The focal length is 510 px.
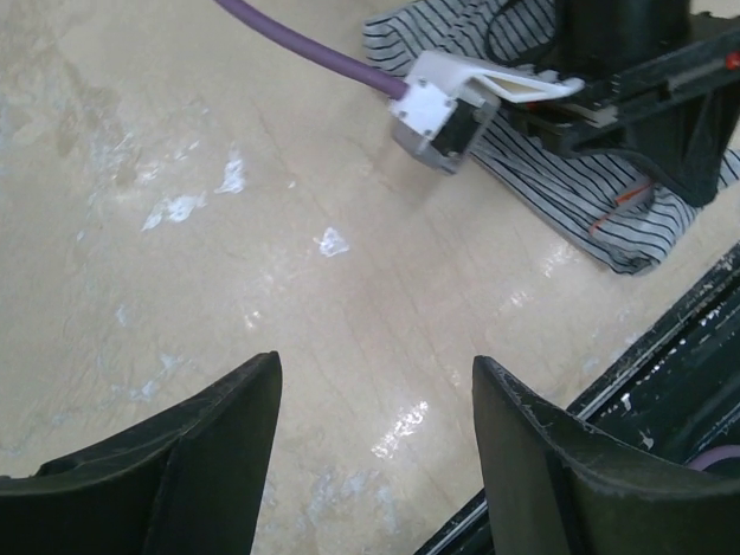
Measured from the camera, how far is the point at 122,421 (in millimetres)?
322

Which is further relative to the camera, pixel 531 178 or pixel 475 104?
pixel 531 178

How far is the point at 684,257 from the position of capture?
12.20 inches

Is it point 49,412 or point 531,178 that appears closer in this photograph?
point 531,178

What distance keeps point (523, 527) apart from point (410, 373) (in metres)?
0.233

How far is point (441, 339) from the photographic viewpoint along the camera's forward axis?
31.6cm

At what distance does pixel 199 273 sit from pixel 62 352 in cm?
9.6

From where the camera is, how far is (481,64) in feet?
0.683

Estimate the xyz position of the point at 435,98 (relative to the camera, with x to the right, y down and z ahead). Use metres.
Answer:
(0.026, -0.071, 0.203)

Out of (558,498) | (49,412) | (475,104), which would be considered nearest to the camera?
(558,498)

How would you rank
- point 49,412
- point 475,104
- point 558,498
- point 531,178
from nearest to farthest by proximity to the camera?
point 558,498 → point 475,104 → point 531,178 → point 49,412

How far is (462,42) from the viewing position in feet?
0.969

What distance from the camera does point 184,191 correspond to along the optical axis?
0.306 meters

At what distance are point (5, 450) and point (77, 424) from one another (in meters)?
0.047

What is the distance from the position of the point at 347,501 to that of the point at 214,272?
16.7 cm

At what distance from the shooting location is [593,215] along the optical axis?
298 millimetres

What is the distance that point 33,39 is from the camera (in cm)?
29.7

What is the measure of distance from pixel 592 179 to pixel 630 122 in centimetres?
8.2

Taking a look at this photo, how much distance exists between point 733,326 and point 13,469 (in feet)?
1.512

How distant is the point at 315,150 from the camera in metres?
0.303

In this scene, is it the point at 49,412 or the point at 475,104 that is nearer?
the point at 475,104

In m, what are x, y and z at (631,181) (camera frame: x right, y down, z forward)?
(0.156, -0.057, 0.295)

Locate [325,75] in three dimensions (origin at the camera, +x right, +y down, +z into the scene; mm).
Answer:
(-26, -117, 299)
